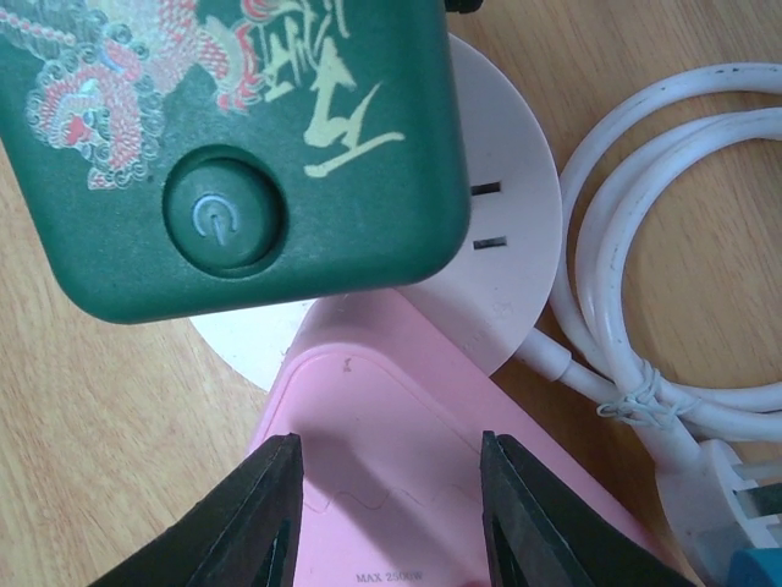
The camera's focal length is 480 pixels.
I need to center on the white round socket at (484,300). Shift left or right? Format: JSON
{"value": "right"}
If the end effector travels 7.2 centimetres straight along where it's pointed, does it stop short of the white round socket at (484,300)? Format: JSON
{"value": false}
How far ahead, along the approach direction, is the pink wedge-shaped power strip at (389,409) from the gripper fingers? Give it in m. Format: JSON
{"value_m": 0.007}
